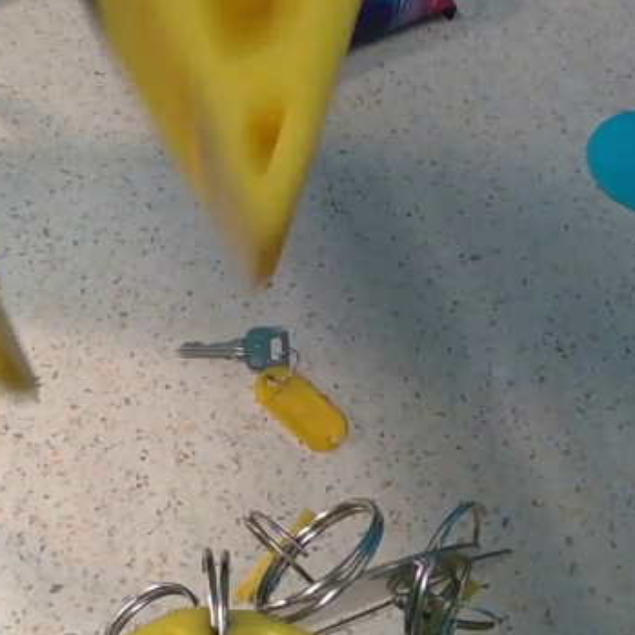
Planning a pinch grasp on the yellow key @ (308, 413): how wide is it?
22mm wide.

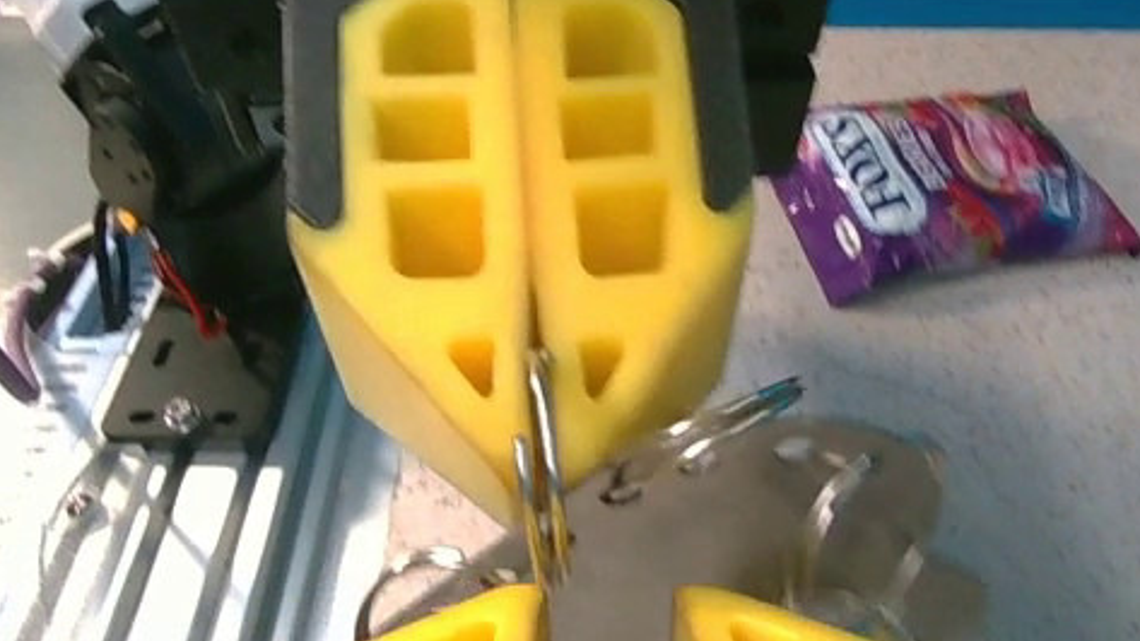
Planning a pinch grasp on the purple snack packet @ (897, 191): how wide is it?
151mm wide.

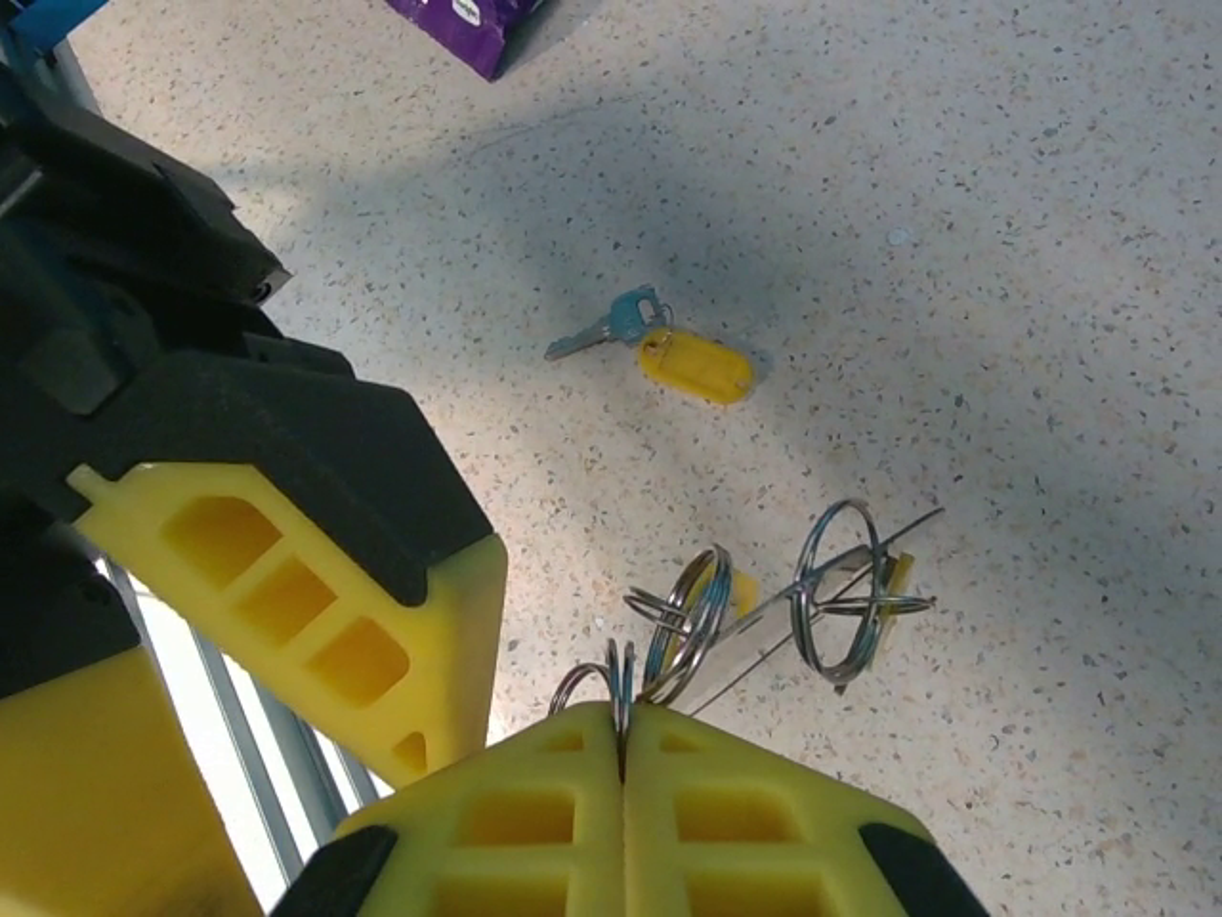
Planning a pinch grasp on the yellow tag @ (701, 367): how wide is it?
22mm wide.

